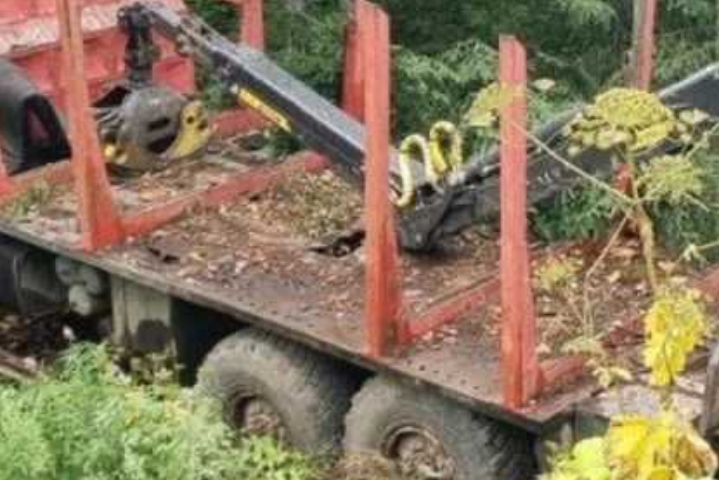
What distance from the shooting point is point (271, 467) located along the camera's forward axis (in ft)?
22.0

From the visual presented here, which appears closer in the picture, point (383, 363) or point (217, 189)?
point (383, 363)

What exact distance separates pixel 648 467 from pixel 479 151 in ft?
11.4

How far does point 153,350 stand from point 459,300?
175 cm

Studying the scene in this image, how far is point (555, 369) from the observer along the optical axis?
21.8 ft

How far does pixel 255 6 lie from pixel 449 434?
12.1ft

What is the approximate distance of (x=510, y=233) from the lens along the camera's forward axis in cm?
610

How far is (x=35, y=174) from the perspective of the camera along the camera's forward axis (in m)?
8.77

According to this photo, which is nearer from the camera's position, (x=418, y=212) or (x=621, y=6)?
(x=418, y=212)

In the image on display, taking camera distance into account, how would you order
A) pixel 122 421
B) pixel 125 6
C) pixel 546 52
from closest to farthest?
1. pixel 122 421
2. pixel 125 6
3. pixel 546 52

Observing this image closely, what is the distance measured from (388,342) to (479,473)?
2.21ft

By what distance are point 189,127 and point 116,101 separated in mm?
507

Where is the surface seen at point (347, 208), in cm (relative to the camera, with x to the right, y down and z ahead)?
(-7, -17, 875)

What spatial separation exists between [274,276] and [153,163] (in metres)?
1.46

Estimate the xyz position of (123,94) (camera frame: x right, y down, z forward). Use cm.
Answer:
(-136, -84, 923)

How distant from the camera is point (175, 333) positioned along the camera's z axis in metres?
7.99

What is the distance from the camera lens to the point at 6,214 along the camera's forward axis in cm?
854

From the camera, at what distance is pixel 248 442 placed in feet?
22.1

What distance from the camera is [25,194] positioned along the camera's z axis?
8655 mm

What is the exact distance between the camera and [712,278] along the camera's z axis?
7.67 meters

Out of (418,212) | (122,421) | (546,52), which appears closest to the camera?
(122,421)

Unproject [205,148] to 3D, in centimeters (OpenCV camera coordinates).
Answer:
(-89, -53, 931)

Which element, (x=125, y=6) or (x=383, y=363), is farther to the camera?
(x=125, y=6)
